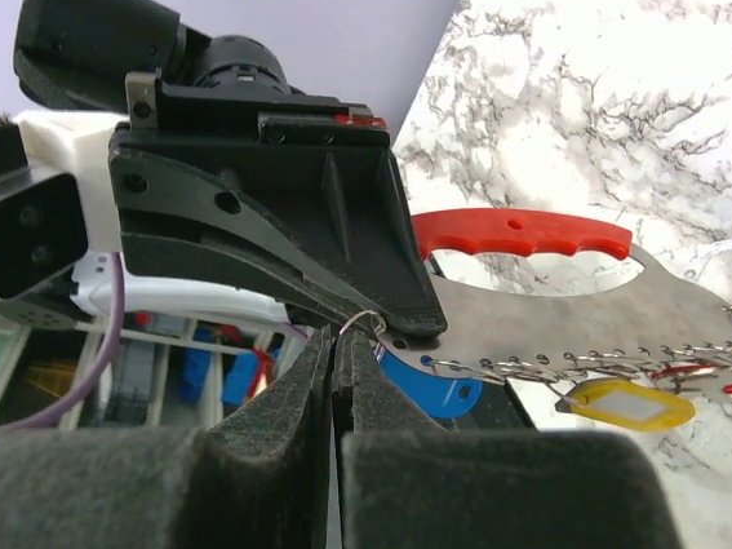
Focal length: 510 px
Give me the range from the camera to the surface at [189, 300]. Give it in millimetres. 461 mm
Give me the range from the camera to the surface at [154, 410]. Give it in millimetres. 2289 mm
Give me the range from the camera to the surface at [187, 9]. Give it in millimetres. 584 mm
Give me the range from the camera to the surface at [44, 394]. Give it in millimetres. 2318 mm
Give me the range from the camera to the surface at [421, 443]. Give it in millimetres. 34 mm
